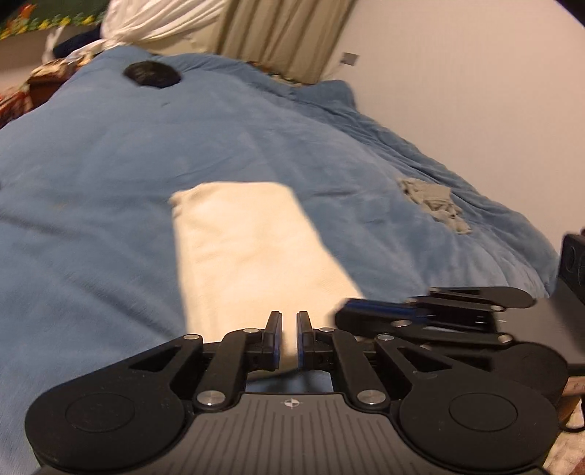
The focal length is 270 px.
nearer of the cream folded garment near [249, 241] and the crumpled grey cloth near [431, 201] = cream folded garment
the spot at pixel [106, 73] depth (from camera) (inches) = 29.5
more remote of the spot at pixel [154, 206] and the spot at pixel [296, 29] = spot at pixel [296, 29]
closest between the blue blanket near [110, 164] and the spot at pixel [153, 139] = blue blanket near [110, 164]
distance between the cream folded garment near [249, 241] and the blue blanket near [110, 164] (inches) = 10.1
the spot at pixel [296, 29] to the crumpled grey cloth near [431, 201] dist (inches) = 66.0
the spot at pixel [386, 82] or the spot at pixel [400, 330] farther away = spot at pixel [386, 82]
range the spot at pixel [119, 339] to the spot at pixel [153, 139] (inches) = 15.1
